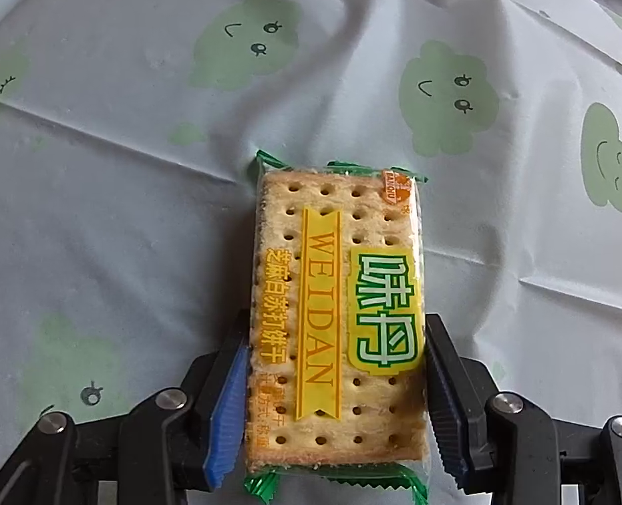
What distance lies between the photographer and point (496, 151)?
153 millimetres

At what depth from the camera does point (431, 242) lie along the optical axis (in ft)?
0.45

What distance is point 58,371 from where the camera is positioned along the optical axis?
11.1 cm

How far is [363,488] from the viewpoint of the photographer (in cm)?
11.0

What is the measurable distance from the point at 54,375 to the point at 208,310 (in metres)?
0.06

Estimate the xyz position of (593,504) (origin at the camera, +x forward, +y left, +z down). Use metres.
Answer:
(0.057, -0.056, 0.054)

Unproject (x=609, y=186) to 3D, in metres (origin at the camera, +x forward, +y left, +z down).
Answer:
(0.158, -0.143, -0.029)

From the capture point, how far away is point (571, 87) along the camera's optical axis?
0.17 m

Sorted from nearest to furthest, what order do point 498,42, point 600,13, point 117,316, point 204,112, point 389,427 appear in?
point 389,427 < point 117,316 < point 204,112 < point 498,42 < point 600,13

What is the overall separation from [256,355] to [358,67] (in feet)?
0.41

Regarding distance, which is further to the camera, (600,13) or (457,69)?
(600,13)

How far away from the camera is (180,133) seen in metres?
0.14

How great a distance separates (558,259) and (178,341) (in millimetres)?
142

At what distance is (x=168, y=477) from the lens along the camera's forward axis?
6.1cm

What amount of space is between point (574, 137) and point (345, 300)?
147 mm

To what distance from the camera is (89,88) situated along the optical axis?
144 millimetres

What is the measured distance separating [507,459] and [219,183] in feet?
0.39

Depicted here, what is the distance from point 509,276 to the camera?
136 mm

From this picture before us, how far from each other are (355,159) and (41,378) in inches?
5.31

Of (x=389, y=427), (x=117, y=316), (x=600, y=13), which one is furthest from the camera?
(x=600, y=13)

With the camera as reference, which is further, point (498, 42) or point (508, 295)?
point (498, 42)

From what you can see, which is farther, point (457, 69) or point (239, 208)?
point (457, 69)

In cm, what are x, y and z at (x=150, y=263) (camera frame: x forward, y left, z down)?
(12.7, 5.2, 0.4)
